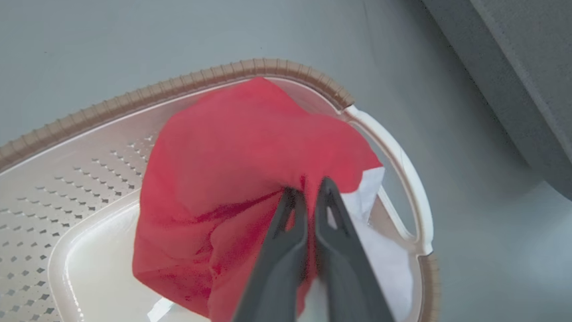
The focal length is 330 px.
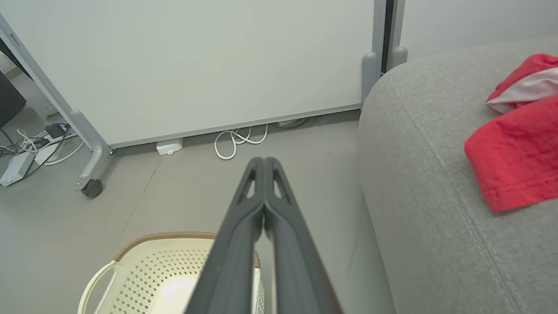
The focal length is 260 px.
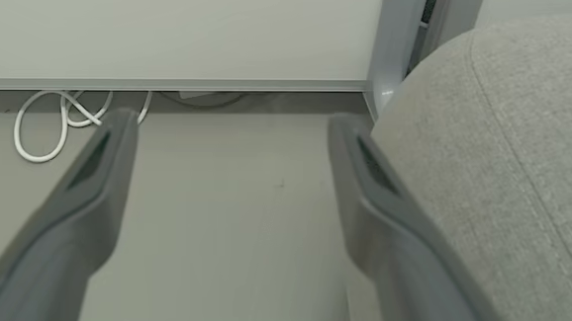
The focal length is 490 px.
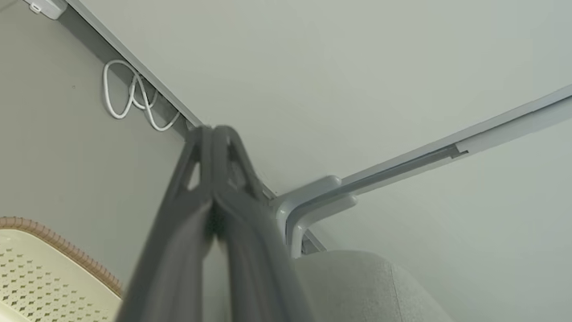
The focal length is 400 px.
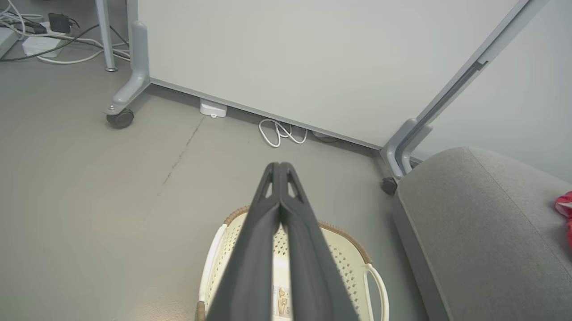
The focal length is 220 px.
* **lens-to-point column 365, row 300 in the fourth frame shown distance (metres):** 0.653
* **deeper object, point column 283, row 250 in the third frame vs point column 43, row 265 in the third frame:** point column 283, row 250 in the third frame
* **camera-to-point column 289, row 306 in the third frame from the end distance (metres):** 0.542
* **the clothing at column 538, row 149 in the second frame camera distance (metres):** 0.209
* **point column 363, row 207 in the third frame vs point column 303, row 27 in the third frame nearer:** point column 363, row 207 in the third frame
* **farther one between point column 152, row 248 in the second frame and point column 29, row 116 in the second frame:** point column 29, row 116 in the second frame
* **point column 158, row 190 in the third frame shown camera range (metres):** 0.633
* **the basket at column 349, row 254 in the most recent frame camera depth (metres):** 0.448
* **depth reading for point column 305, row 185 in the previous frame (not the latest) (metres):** 0.999
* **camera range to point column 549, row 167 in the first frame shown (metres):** 0.316
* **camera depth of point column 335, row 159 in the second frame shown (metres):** 0.778
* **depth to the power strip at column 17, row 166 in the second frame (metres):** 1.036
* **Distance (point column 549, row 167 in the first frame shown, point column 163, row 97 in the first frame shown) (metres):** 0.377
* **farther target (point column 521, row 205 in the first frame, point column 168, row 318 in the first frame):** point column 521, row 205 in the first frame
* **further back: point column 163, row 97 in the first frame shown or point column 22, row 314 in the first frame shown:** point column 22, row 314 in the first frame shown
